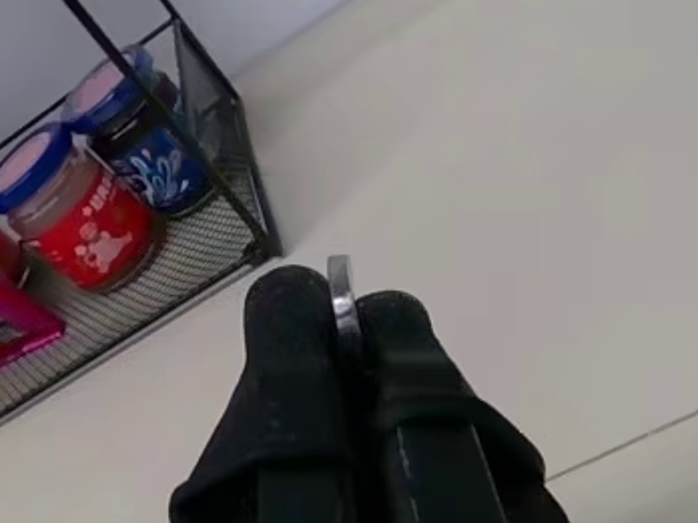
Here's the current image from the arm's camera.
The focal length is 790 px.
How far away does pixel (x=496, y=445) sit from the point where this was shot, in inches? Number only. 2.8
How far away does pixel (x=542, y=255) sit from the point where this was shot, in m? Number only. 0.289
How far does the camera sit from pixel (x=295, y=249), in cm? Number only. 36.3
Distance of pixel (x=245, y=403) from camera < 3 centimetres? no
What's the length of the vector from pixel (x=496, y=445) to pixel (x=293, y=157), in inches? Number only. 14.4
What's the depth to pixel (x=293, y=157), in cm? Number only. 42.7
